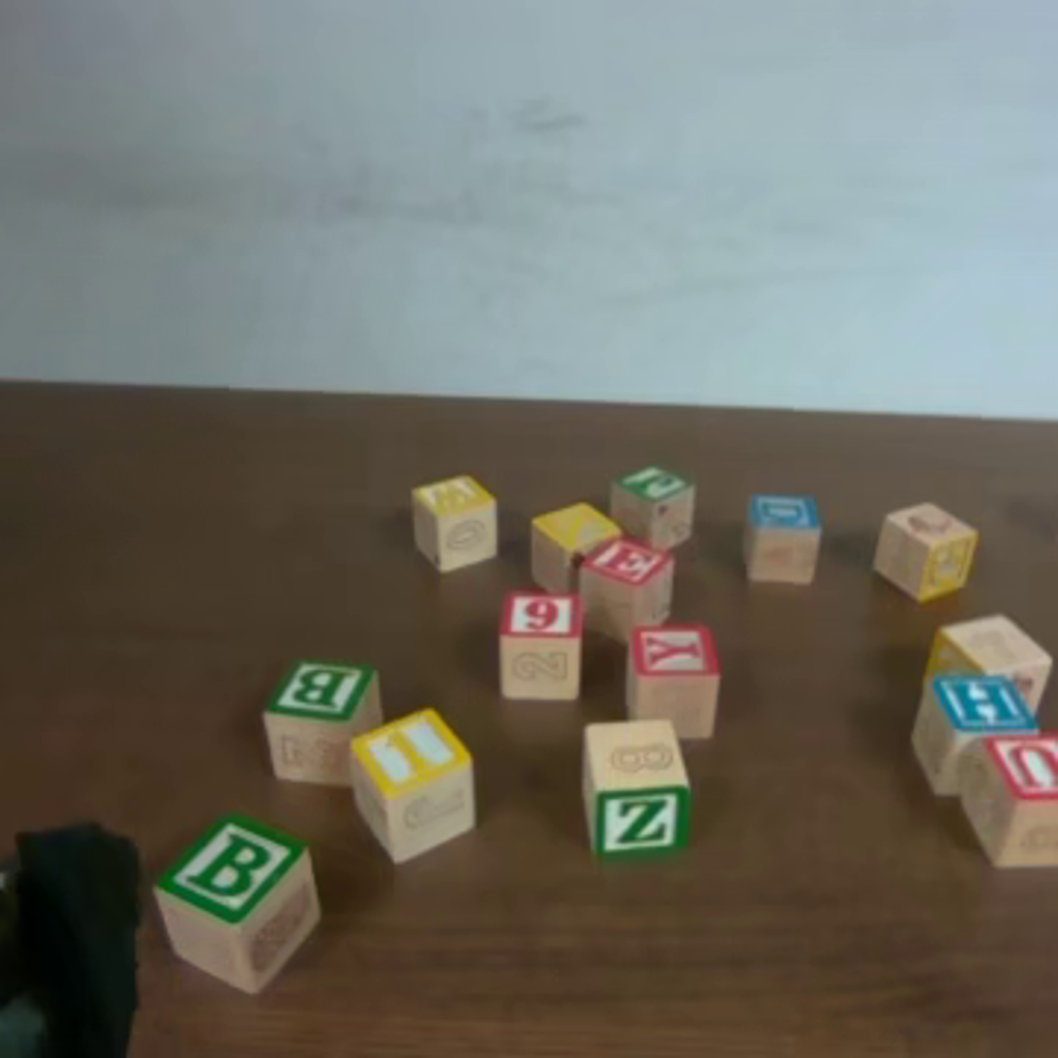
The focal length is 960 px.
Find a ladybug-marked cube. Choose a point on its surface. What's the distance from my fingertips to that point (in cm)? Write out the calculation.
Where the fingertips would meet: pixel (596, 869), depth ≈ 9.5 cm
Ladybug-marked cube: pixel (236, 894), depth ≈ 25.3 cm
Forward = object depth - fingertip depth = 25.3 - 9.5 = 15.8 cm
Right of the fingertips ≈ -9.8 cm
Down from the fingertips ≈ 6.3 cm
Distance = sqrt(forward^2 + right^2 + down^2) = sqrt(15.8^2 + (-9.8)^2 + 6.3^2) = 19.6 cm
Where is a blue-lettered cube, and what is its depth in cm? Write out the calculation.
Location: (974, 706)
Opposite edges: (915, 757), (1013, 682)
Apparent size = sqrt((1013 - 915)^2 + (757 - 682)^2) = 123 px
Physical size ≈ 4.4 cm
Depth = focal length * physical size / apparent size = 960 * 4.4 / 123 = 34.3 cm
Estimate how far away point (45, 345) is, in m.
0.615
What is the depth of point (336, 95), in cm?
53.6
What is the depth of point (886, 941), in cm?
28.5
